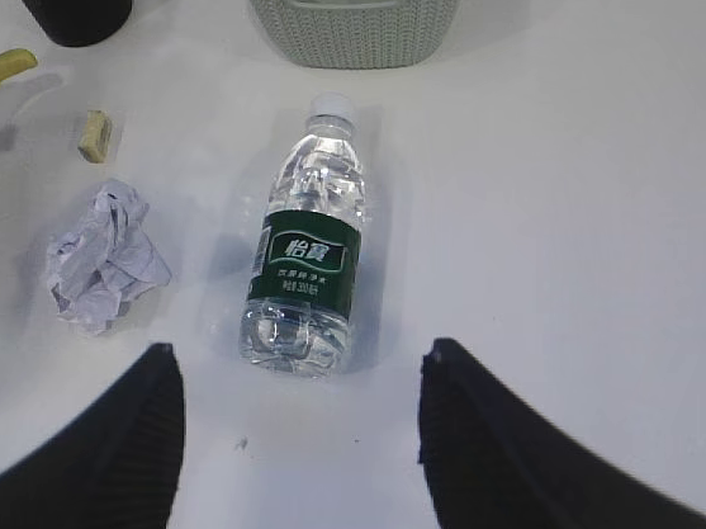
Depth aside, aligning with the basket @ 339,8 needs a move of 1.3 in right and 1.5 in up.
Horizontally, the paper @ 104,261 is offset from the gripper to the left.
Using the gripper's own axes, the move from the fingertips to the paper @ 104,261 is 4.4 in left, 3.9 in down and 9.3 in forward.
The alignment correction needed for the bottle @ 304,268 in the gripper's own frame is 0.3 in right and 3.4 in down.
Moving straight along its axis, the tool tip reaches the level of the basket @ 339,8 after 12.1 in.
